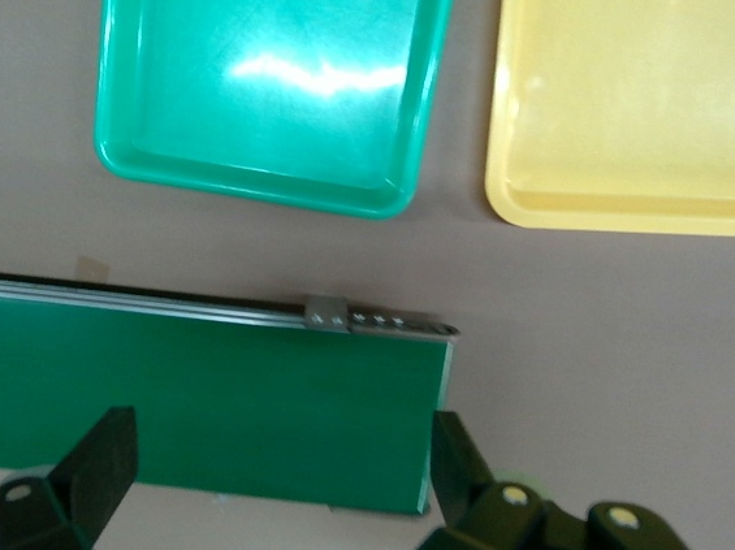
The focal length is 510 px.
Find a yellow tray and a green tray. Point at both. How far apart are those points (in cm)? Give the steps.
Yellow tray: at (614, 102), depth ≈ 38.8 cm
Green tray: at (271, 52), depth ≈ 39.3 cm
Difference in the image plane ≈ 27.0 cm
Depth difference = 39.3 − 38.8 = 0.5 cm
Total distance = √(difference in the image plane² + depth difference²) = √(27.0² + 0.5²) = 27.0 cm
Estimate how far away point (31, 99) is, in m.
0.409
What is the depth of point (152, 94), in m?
0.404
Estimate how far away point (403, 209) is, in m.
0.415
